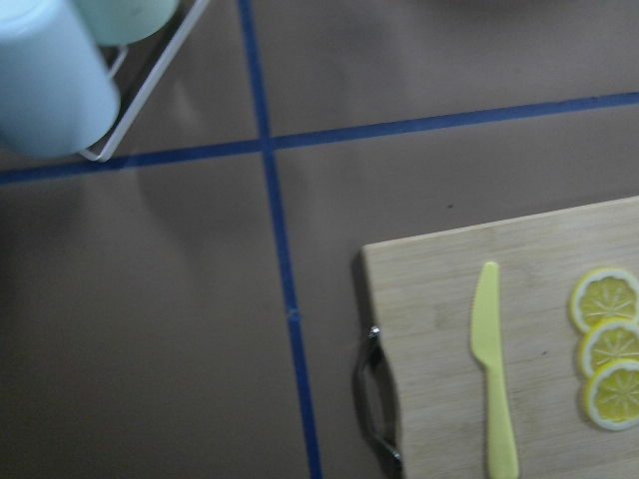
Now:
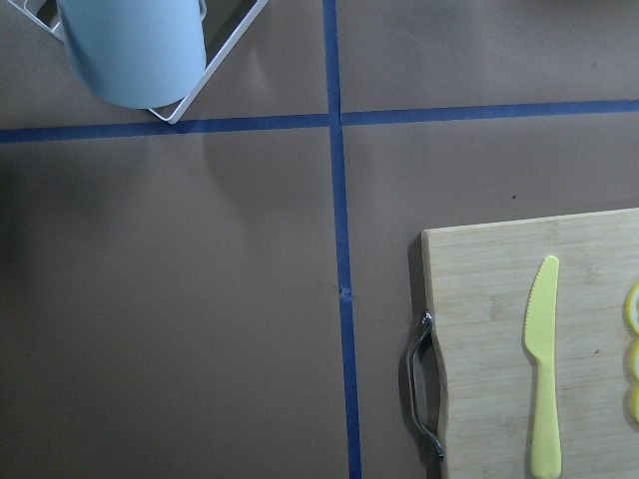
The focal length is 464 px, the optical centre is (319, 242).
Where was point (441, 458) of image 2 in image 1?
[400, 469]
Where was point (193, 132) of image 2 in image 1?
[126, 167]
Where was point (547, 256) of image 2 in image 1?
[486, 263]
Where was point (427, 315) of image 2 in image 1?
[374, 329]
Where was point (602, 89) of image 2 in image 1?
[528, 93]
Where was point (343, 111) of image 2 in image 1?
[274, 135]
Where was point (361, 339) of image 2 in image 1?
[311, 359]
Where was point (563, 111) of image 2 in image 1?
[491, 117]
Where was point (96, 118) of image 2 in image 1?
[29, 162]
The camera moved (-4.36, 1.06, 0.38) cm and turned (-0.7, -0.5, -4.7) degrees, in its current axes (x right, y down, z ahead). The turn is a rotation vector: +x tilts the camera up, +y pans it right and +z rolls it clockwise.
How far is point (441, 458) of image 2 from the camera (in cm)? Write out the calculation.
Same point in image 1: (400, 469)
Lens distortion: small
With the camera's turn undone = (400, 469) rotated by (0.7, 0.5, 4.7) degrees = (385, 468)
Shift in x = 385 - 441 = -56 px
Pixels from centre = 385 - 319 = 66 px
Depth = (focal length * move right - pixels from centre * move ahead) / shift = (464 * (-4.36) - 66 * 0.38) / (-56) = (-2023.04 - 25.08) / (-56) = -2048.12 / (-56) = 36.6 cm
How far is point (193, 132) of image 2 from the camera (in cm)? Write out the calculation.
Same point in image 1: (126, 167)
Lens distortion: small
With the camera's turn undone = (126, 167) rotated by (0.7, 0.5, 4.7) degrees = (137, 146)
Shift in x = 137 - 193 = -56 px
Pixels from centre = 137 - 319 = -182 px
Depth = (focal length * move right - pixels from centre * move ahead) / shift = (464 * (-4.36) - (-182) * 0.38) / (-56) = (-2023.04 - (-69.16)) / (-56) = -1953.88 / (-56) = 34.9 cm
